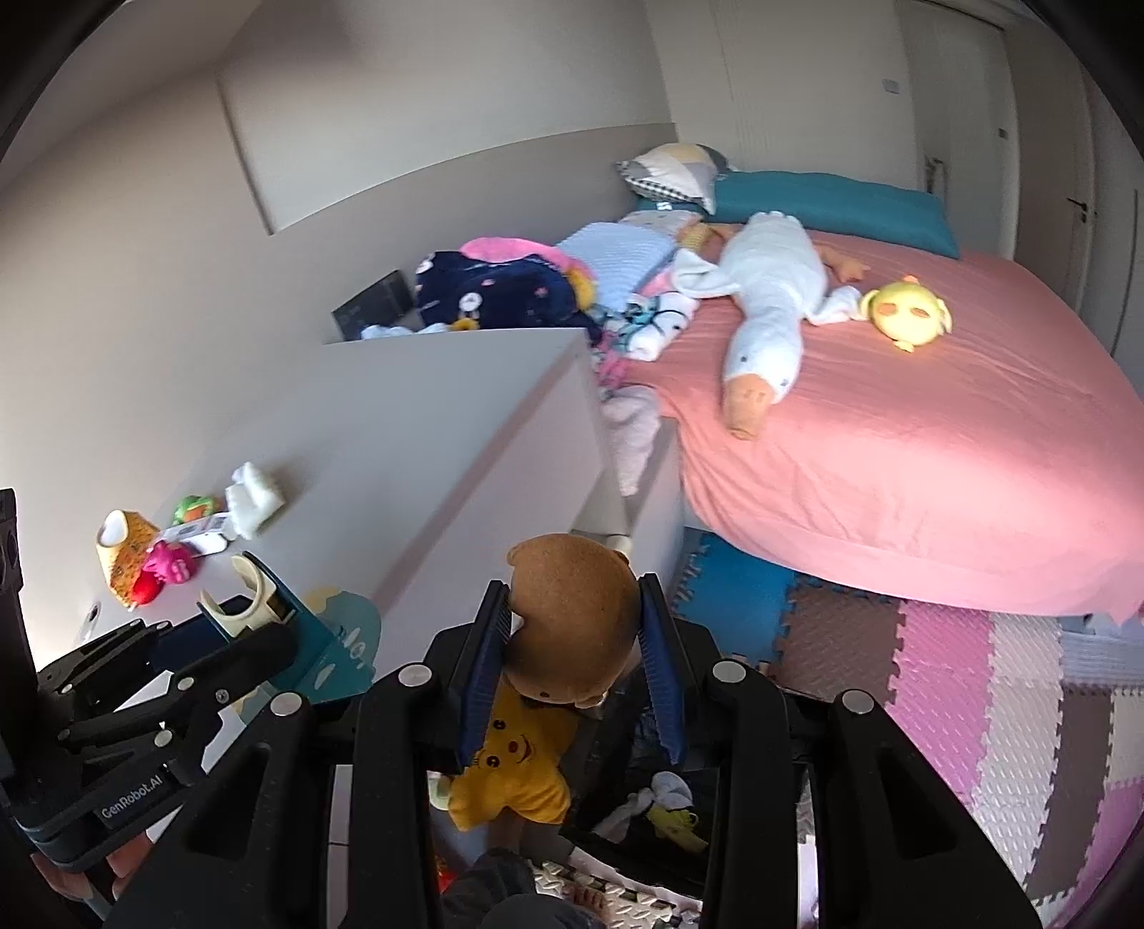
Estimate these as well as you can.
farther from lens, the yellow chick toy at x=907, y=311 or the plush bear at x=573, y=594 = the yellow chick toy
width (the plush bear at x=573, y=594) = 3 cm
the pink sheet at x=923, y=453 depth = 57 cm
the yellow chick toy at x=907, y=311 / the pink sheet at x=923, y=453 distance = 36 cm
